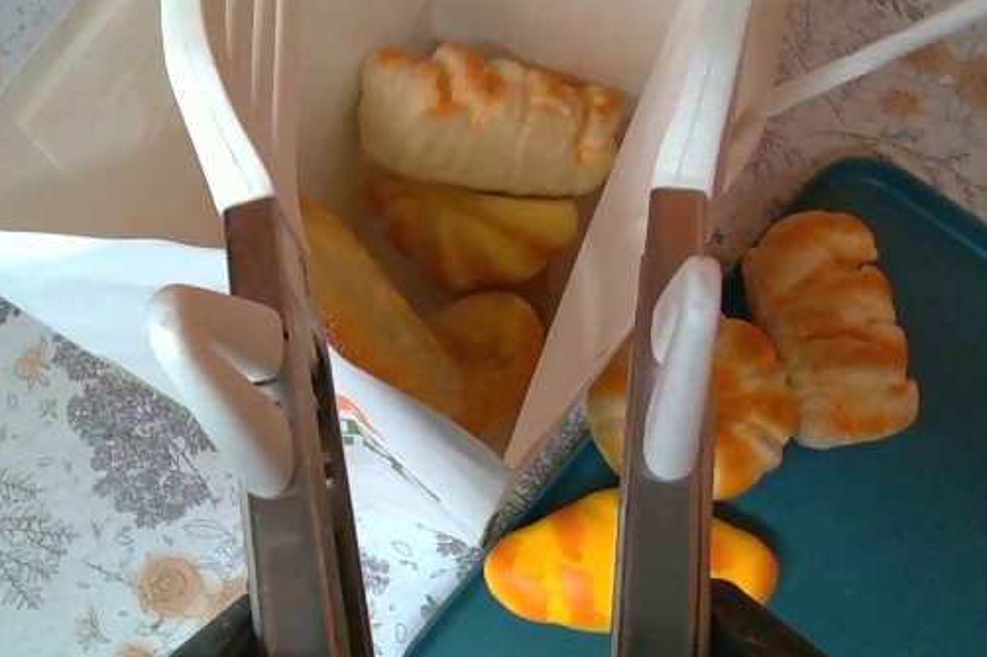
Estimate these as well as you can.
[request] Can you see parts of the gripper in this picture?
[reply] Yes, parts of the gripper are in view.
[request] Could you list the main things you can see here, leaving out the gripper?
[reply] bread rolls, paper bag, tray, floral tablecloth
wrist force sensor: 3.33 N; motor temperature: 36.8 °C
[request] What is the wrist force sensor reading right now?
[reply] The wrist force sensor reads 3.33 N.
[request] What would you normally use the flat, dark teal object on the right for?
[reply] carrying or serving food
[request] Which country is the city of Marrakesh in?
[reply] Morocco
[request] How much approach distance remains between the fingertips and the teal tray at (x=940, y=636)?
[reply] 18.1 cm.
